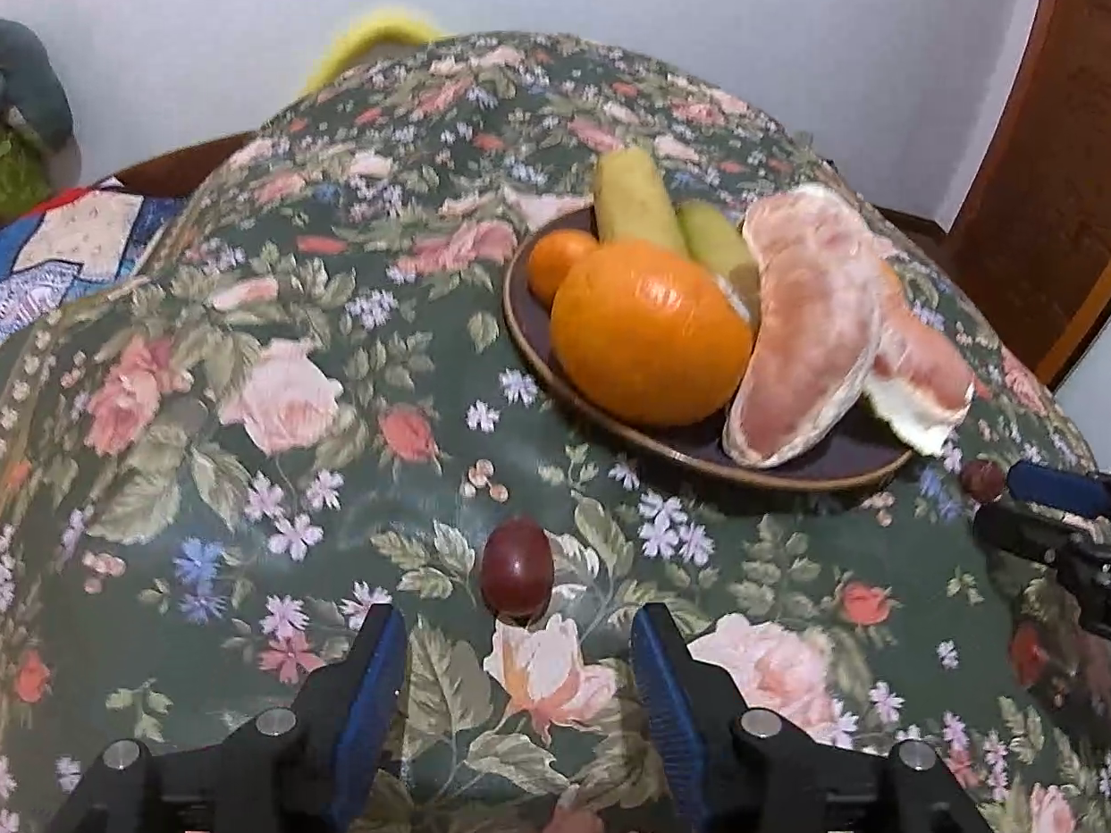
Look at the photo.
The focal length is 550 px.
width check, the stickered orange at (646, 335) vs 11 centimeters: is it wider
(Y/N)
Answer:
N.
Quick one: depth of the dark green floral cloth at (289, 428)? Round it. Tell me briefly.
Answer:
The camera is 17 centimeters from the dark green floral cloth at (289, 428).
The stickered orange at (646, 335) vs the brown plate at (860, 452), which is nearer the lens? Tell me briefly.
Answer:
Closer: the stickered orange
